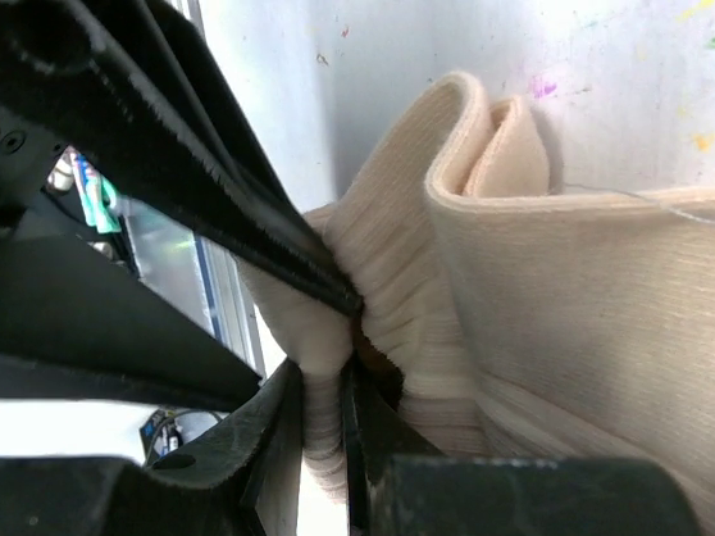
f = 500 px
> Is the cream sock at (x=563, y=321) leftwards compared to the claw? (Y/N)
N.
